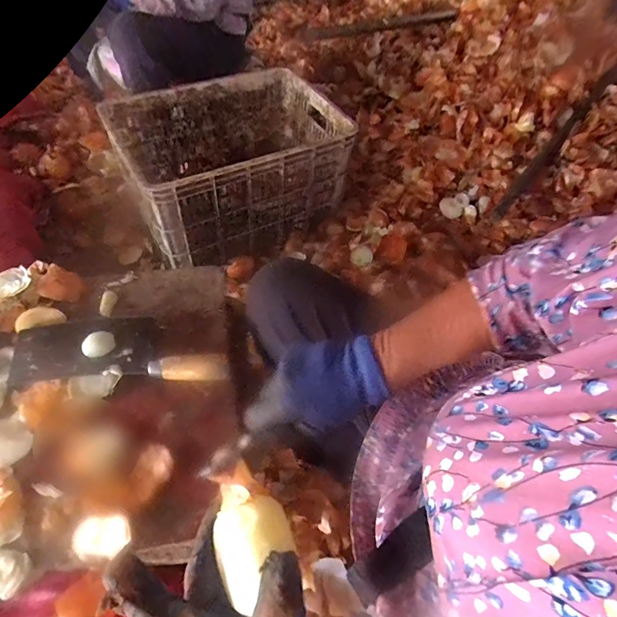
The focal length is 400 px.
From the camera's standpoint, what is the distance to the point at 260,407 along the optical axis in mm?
366

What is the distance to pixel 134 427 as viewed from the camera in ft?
1.468

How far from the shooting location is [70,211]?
3.045 feet

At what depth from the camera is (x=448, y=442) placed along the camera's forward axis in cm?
26.5

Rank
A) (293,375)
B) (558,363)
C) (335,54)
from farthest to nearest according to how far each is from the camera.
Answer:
1. (335,54)
2. (293,375)
3. (558,363)

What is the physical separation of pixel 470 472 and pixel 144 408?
362mm

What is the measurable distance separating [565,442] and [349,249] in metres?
0.724

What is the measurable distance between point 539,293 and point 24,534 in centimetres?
51.2

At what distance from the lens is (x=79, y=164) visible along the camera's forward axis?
0.949m

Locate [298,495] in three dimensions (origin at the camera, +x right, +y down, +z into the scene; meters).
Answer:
(-0.015, 0.276, 0.584)

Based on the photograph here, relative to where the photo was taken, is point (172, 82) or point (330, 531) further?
point (172, 82)

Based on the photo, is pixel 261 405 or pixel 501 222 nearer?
pixel 261 405

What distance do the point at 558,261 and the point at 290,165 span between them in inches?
22.52

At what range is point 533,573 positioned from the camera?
19.1 cm

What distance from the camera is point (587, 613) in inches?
6.65

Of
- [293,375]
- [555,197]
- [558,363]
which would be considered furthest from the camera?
[555,197]

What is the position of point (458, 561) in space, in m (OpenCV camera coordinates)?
(0.087, 0.146, 0.229)

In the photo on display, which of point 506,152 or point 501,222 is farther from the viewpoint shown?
point 501,222

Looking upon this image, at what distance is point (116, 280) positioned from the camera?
0.555 meters

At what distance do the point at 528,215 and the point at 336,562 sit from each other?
76.0 centimetres

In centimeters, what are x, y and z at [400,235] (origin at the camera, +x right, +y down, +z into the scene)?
(20.3, -16.1, 87.1)

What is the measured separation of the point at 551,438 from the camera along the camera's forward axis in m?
0.214

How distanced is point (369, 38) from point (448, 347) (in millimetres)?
774
